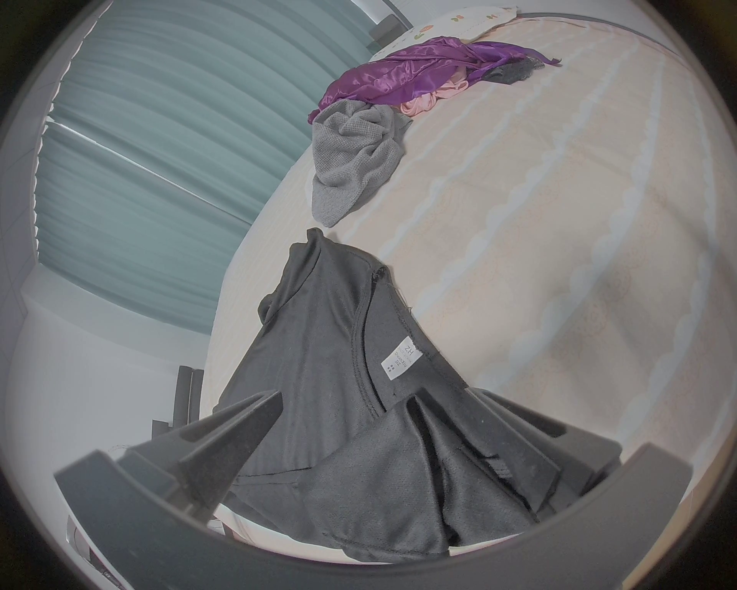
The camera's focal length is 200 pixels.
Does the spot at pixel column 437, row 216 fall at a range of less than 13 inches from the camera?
yep

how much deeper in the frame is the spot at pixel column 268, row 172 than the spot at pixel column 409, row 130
34.6 inches

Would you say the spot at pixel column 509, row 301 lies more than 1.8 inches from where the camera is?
yep

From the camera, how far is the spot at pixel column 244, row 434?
2.3 inches

